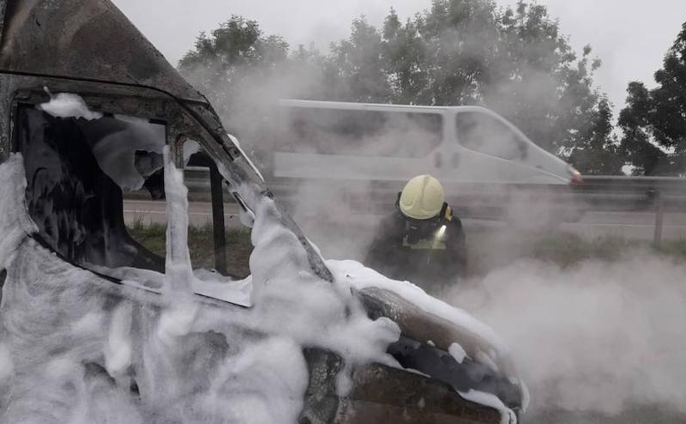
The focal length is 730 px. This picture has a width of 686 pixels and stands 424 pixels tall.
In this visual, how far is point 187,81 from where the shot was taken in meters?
2.55

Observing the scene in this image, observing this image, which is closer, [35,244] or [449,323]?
[35,244]

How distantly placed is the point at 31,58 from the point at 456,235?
3.86 m

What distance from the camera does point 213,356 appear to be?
7.96 ft

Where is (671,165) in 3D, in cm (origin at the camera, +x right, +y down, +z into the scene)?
(754, -107, 1661)

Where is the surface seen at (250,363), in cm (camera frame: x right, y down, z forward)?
(-31, 51, 243)

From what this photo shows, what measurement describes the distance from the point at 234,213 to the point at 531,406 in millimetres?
3411

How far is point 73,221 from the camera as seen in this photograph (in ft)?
9.90

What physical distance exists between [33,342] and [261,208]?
2.84 ft

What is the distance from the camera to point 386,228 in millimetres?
5922

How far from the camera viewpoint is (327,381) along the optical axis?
246 centimetres

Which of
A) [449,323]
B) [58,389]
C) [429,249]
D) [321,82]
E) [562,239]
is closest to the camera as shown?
[58,389]

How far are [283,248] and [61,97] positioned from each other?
35.4 inches

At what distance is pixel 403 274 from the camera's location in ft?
18.9

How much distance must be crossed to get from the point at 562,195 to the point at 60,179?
861 cm

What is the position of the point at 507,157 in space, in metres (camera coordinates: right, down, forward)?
(2.76, -0.91, 12.18)

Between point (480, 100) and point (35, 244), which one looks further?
point (480, 100)

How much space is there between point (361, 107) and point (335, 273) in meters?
9.69

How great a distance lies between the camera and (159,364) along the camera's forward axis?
2402 millimetres

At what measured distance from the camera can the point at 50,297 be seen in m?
2.39

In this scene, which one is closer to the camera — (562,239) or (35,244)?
(35,244)

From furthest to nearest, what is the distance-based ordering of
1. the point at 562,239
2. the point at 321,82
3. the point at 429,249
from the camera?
the point at 321,82
the point at 562,239
the point at 429,249

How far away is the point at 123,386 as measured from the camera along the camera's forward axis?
2.40 metres
